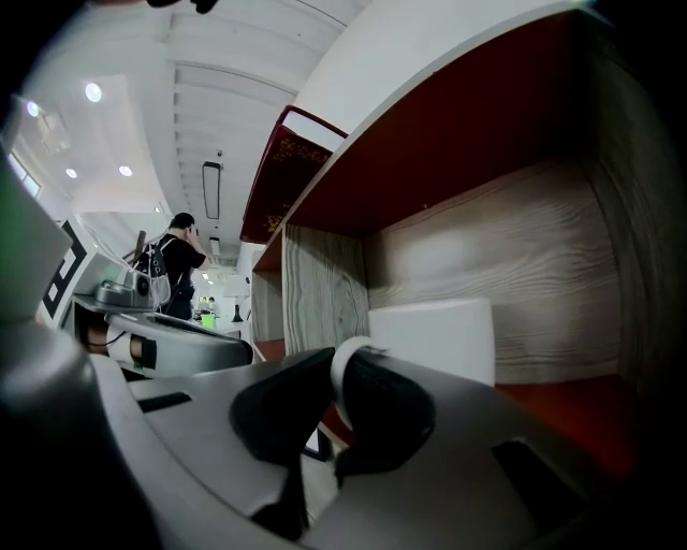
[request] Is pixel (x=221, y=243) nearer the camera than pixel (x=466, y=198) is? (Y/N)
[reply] N.
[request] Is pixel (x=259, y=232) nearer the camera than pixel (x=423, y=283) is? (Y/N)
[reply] N.
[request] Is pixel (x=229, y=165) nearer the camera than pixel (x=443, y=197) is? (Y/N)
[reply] N.
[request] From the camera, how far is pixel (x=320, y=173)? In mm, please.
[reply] Maybe 125 mm.
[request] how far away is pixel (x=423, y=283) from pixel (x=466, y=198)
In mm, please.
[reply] 108 mm
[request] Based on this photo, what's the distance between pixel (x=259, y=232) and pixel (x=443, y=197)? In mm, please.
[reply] They're about 255 mm apart.
